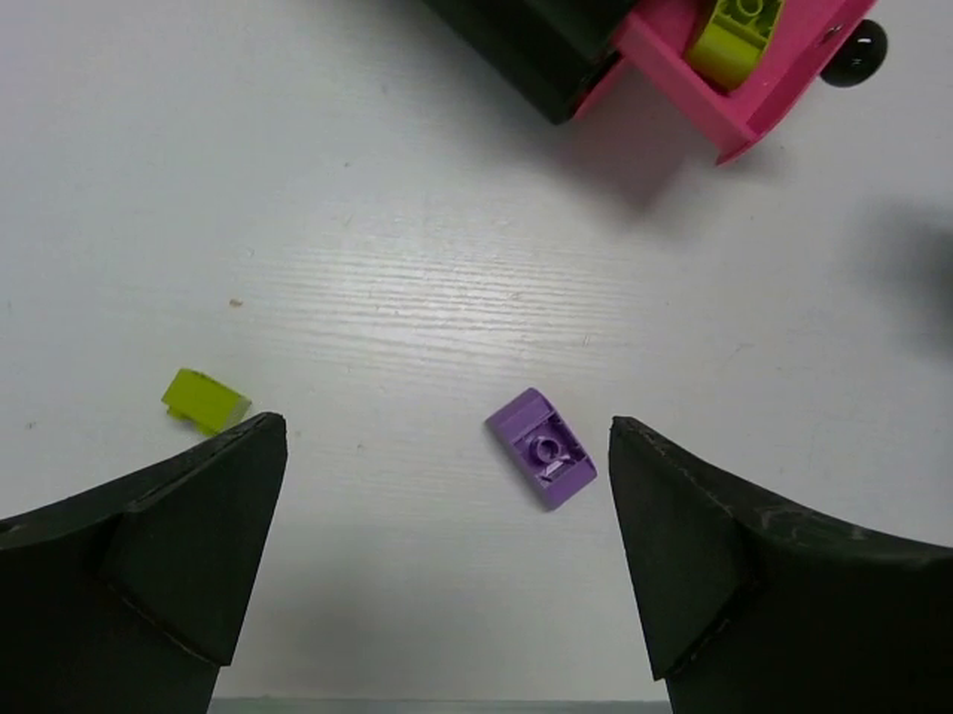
If the image were flipped so that up becomes down, which side of the purple brick seen at (551, 457) would the dark round knob be on, right or left?

right

With x counting up from the image's left edge, would assigning the dark round knob's x to the yellow-green brick seen at (200, 400) by mistake give an x that is too small or too large?

too large

To correct an aim that landed on the purple brick seen at (551, 457) when the yellow-green brick seen at (200, 400) was the target, which way in the image should it move, left or right?

left

